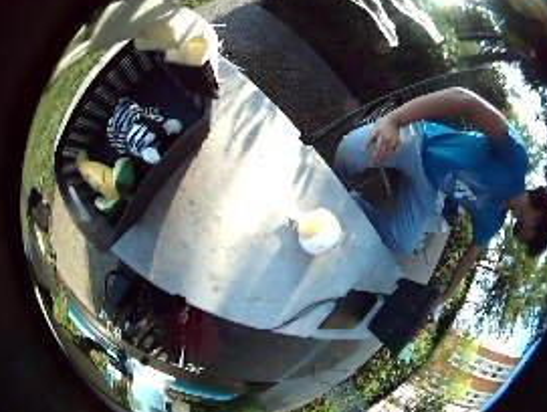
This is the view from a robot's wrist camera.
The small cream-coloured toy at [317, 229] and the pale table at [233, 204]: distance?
approximately 8.5 inches
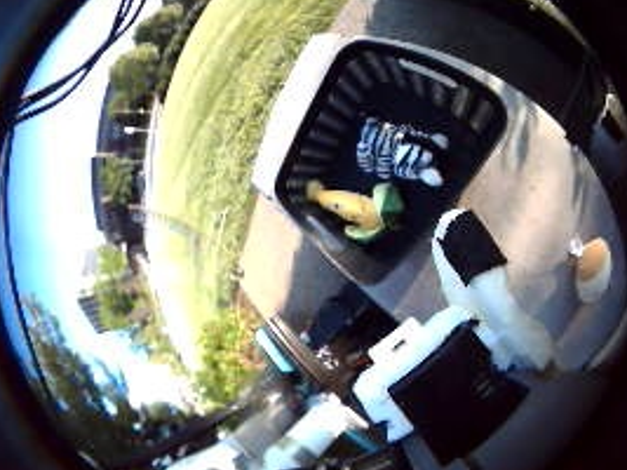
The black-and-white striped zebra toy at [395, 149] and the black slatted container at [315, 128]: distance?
approximately 6.5 inches
